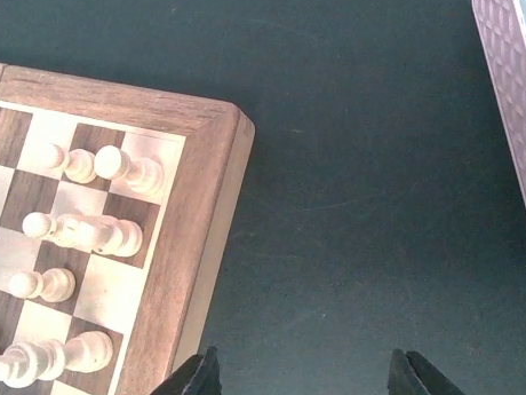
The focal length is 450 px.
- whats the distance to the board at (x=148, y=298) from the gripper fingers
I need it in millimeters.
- That's about 126 millimeters.
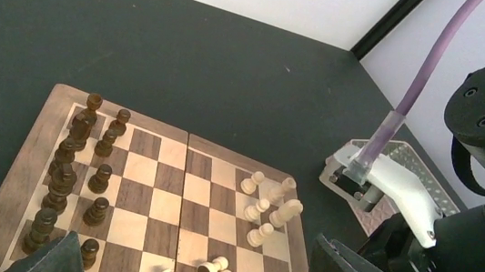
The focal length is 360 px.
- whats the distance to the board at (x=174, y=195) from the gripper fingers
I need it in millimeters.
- That's about 234 millimeters.
